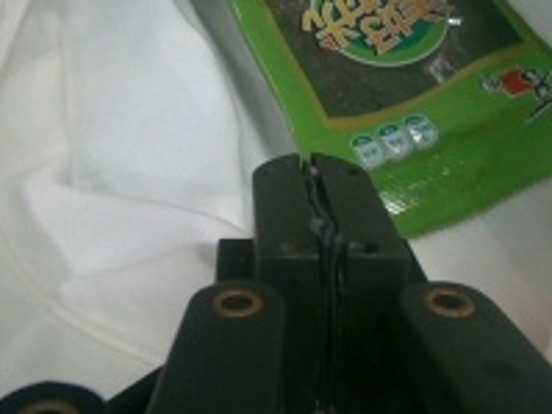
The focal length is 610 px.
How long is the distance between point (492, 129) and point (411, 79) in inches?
1.24

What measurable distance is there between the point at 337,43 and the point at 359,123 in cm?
3.5

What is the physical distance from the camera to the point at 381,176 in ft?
0.64

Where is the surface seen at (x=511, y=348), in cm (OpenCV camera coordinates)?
(2.5, 1.5, 6.6)

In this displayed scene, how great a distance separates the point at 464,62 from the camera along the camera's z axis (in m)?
0.21

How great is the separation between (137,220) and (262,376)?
0.10m

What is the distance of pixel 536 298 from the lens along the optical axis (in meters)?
0.20

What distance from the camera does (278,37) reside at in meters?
0.21

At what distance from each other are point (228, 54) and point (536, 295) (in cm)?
13.7

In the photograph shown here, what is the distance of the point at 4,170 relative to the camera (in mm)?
155

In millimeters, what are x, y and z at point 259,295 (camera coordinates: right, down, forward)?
(-2, 11, 74)

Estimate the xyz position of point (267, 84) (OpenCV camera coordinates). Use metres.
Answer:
(-0.003, -0.045, 0.217)

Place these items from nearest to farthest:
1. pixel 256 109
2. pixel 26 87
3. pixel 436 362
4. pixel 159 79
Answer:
pixel 436 362
pixel 26 87
pixel 159 79
pixel 256 109

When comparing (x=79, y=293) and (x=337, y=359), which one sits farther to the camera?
(x=79, y=293)

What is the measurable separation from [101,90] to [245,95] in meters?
0.05

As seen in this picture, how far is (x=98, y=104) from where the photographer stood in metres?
0.19

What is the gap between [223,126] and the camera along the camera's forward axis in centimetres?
19.4

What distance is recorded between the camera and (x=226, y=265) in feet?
0.30

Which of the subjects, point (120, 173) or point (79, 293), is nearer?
point (79, 293)

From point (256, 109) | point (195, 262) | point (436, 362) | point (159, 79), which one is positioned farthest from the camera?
point (256, 109)

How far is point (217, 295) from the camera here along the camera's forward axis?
7.4cm

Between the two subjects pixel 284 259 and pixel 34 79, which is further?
pixel 34 79

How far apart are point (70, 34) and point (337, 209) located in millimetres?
130
